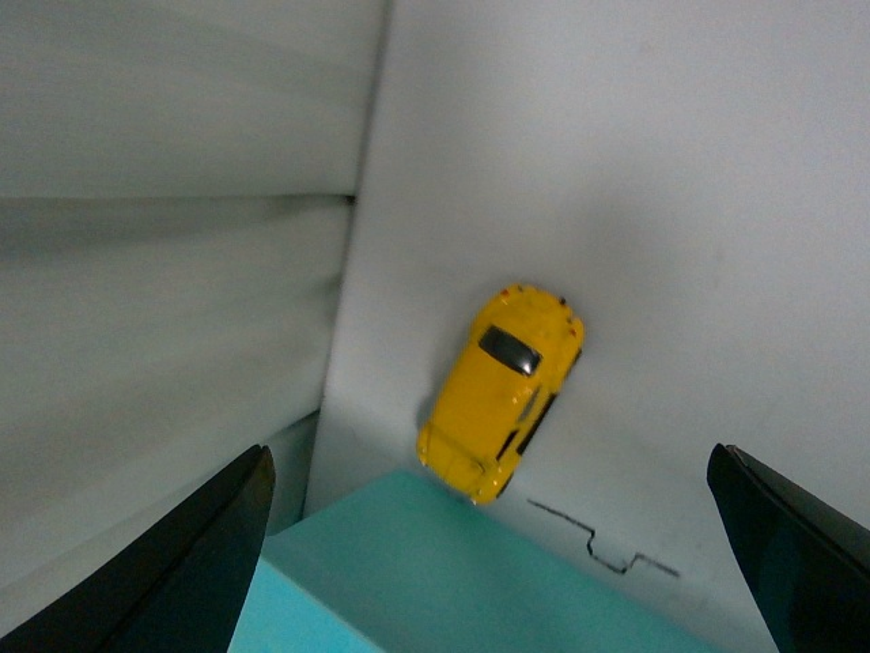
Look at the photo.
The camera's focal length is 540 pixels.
1. Would you say the toy located at (503, 392) is less than 20cm from the gripper's fingertips?
Yes.
